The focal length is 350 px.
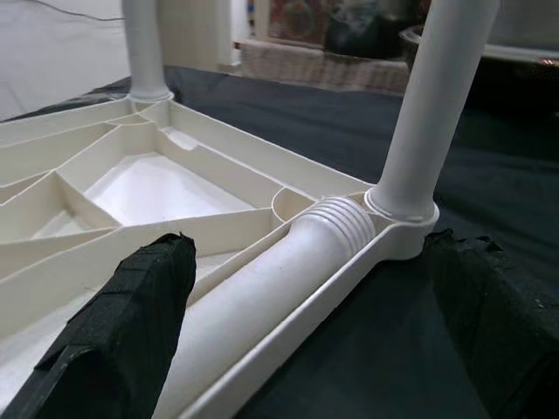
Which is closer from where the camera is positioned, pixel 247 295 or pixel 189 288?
pixel 189 288

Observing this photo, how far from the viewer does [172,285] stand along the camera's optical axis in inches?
3.40

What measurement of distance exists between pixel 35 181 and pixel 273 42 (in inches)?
34.34

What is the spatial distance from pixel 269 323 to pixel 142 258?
0.325 feet

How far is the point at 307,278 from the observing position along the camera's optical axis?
0.621 feet

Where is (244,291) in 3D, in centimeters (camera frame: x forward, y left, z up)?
(17.6, 1.7, -4.4)

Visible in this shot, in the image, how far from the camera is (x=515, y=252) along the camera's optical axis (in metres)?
0.278

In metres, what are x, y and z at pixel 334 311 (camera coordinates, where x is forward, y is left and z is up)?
(0.219, -0.035, -0.066)

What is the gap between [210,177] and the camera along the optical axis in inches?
13.08

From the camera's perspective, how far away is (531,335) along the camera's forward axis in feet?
0.204

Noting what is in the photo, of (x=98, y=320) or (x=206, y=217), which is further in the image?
(x=206, y=217)

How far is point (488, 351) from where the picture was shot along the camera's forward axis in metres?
0.074

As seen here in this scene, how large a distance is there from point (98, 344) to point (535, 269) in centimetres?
30.4

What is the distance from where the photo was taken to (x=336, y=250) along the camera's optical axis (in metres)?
0.207

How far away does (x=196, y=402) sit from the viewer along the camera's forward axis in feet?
0.449

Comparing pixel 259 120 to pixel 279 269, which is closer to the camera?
pixel 279 269

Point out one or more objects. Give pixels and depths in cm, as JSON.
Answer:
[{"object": "loose leg", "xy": [262, 301], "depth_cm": 17.3}]

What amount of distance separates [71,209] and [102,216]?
51mm
